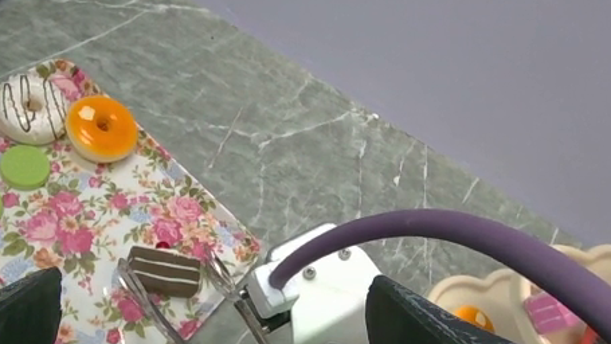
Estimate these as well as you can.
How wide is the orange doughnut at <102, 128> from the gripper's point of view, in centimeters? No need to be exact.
7cm
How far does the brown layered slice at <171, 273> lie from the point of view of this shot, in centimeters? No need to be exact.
48cm
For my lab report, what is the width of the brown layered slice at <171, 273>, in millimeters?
40mm
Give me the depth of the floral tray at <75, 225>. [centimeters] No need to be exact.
48cm
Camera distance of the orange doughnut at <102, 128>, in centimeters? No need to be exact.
51cm
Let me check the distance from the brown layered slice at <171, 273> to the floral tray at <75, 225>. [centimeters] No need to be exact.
10cm
